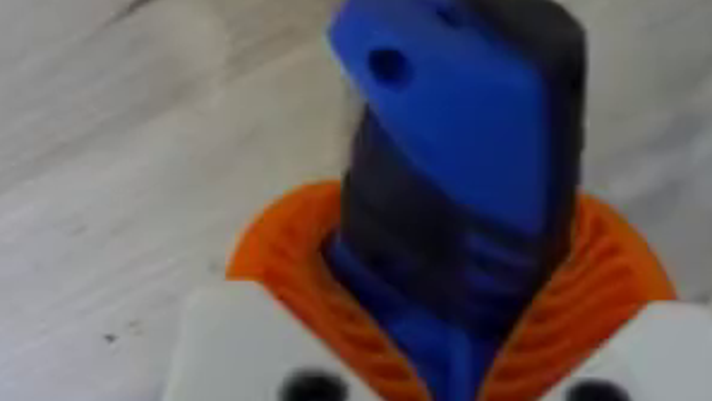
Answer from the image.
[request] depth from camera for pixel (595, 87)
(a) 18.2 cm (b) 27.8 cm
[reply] (b)
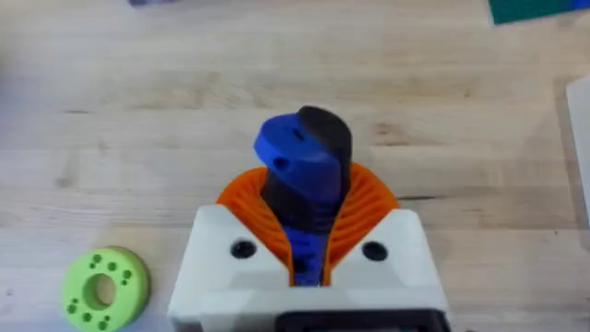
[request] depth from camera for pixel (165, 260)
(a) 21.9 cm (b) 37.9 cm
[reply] (b)
